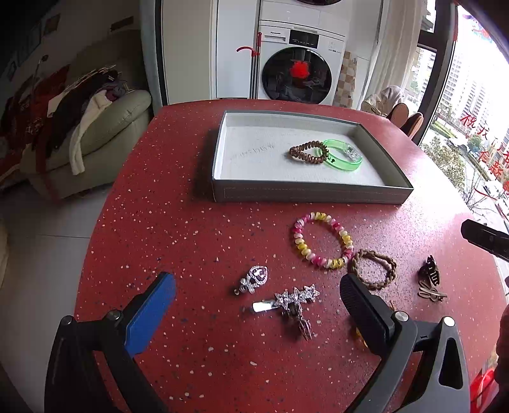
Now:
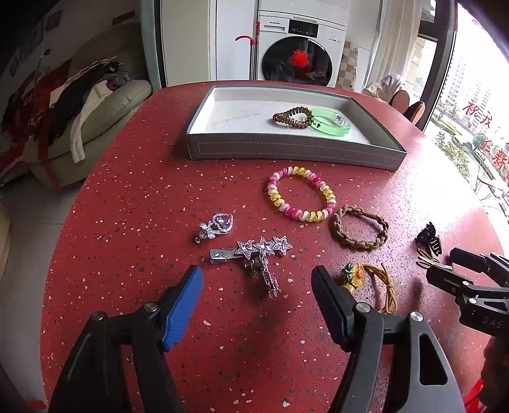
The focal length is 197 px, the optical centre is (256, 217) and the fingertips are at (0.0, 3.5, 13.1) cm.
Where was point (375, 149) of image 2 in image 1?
[387, 189]
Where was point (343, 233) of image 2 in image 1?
[359, 277]
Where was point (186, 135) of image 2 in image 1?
[212, 181]
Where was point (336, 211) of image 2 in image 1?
[353, 256]
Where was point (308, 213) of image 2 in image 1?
[331, 261]
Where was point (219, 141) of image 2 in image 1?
[245, 187]
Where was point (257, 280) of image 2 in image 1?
[293, 325]
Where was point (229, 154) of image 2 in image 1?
[253, 198]
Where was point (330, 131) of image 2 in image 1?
[344, 166]
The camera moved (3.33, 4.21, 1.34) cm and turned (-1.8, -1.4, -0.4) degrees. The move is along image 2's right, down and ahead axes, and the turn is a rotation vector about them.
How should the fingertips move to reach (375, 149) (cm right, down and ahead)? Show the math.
Same point in image 1: (387, 189)
Lens distortion: too large to triangulate
Depth by eye ≈ 20.3 cm
Right of the camera ≈ 14.9 cm
Down from the camera ≈ -8.5 cm
From the fingertips = (right, down, depth) - fingertips = (14.9, -8.5, 20.3) - (0.0, 3.5, 13.1) = (14.9, -12.0, 7.2) cm
Between the fingers? no
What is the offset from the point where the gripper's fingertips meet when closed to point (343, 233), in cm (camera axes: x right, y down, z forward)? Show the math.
Same point in image 1: (359, 277)
Lens distortion: too large to triangulate
Depth by eye ≈ 15.6 cm
Right of the camera ≈ 7.4 cm
Down from the camera ≈ 1.4 cm
From the fingertips = (right, down, depth) - fingertips = (7.4, 1.4, 15.6) - (0.0, 3.5, 13.1) = (7.4, -2.1, 2.5) cm
Between the fingers? no
